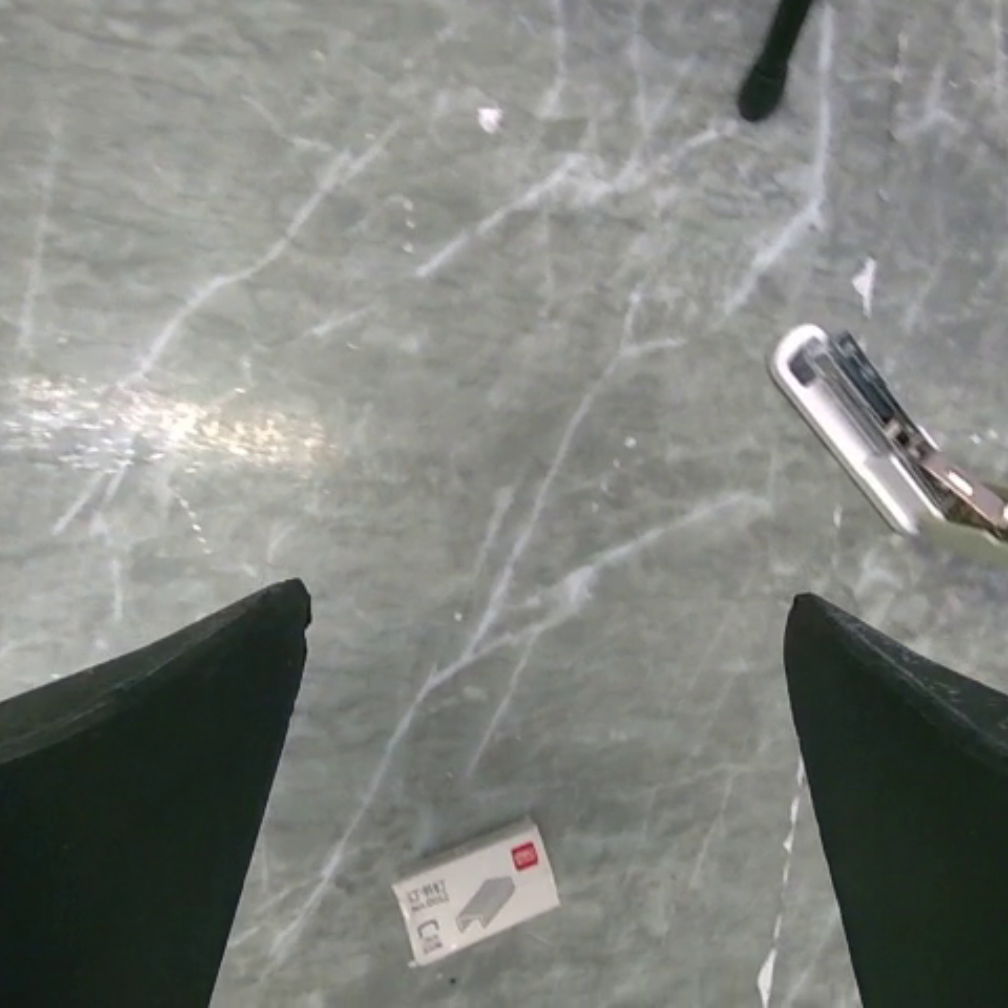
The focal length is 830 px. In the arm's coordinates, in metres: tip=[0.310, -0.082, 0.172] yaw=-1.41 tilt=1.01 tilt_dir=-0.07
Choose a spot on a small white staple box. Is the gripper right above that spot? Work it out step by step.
Small white staple box: at (488, 887)
Where the gripper would land: (413, 591)
Offset right in the picture ~ 0.028 m
Offset up in the picture ~ -0.104 m
Picture right, in the arm's axes = (cos(yaw), sin(yaw)) = (cos(-1.41), sin(-1.41)) = (0.160, -0.987)
Picture up, in the arm's axes = (-sin(yaw), cos(yaw)) = (0.987, 0.160)
Move = offset right * picture right + offset up * picture up = 0.028 * (0.160, -0.987) + (-0.104) * (0.987, 0.160) = (-0.098, -0.044) m
New position = tip + move = (0.310, -0.082) + (-0.098, -0.044) = (0.212, -0.126) m
Length of the move = sqrt((-0.098)**2 + (-0.044)**2) = 0.107 m
Lined up (within 0.02 m)? 0.107 >= 0.02, so no
